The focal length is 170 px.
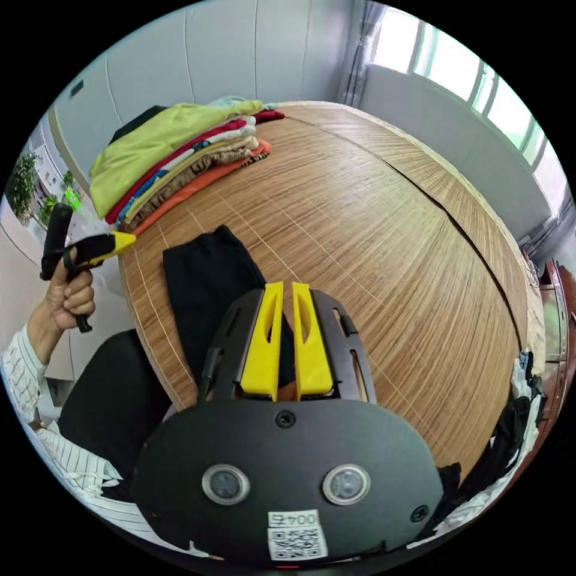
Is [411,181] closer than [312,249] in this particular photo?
No

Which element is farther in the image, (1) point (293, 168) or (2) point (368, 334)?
(1) point (293, 168)

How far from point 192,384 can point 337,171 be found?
22.60 inches

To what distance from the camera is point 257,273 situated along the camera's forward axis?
26.6 cm

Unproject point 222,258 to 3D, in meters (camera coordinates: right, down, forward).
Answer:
(-0.114, -0.058, 0.269)

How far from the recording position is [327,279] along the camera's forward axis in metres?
0.28

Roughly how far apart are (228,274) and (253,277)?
4.3cm

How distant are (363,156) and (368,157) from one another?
0.073 ft

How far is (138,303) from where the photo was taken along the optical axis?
23.5 centimetres

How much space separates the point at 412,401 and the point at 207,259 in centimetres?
43.3

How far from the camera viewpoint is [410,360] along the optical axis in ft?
0.77

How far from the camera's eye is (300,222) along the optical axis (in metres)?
0.31

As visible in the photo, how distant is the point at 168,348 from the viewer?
0.712 ft

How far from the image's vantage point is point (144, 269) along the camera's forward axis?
0.26 meters

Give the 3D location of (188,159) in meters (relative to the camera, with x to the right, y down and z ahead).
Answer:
(-0.216, -0.285, 0.252)

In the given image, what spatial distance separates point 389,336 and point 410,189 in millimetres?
494

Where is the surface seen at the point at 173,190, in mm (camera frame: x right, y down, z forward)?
(-265, -233, 285)

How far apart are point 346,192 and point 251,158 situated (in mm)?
276

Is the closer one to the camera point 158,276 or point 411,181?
point 158,276

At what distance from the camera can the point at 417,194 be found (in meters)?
0.40

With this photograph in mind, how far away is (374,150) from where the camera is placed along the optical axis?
47.2cm
